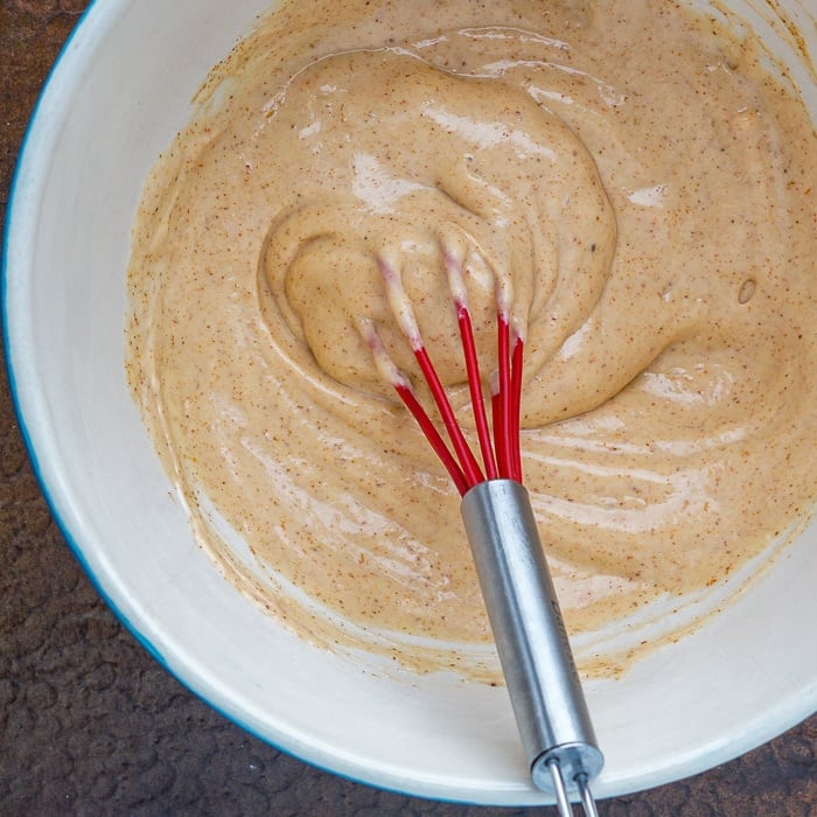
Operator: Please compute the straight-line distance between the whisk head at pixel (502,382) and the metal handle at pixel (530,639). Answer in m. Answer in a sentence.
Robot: Between the whisk head at pixel (502,382) and the metal handle at pixel (530,639), the distance is 0.094 metres.
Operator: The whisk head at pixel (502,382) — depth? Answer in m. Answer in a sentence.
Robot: The estimated depth of the whisk head at pixel (502,382) from the camera is 0.545 metres.
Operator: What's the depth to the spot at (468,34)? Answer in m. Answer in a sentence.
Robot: Relative to the camera, the spot at (468,34) sits at a depth of 0.580 metres.
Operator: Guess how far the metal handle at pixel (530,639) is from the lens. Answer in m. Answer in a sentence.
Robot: The metal handle at pixel (530,639) has a depth from the camera of 0.497 metres.
